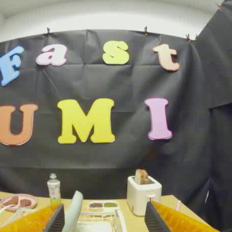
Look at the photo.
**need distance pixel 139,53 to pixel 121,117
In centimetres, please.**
approximately 58.1 cm

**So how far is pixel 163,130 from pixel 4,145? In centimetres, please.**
approximately 104.7 cm

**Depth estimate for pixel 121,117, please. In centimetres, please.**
approximately 101.8 cm

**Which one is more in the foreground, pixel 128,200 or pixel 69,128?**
pixel 128,200

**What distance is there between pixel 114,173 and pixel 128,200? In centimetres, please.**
approximately 26.5 cm

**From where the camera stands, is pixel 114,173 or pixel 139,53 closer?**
pixel 114,173

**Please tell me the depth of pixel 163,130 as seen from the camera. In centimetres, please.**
approximately 100.8 cm

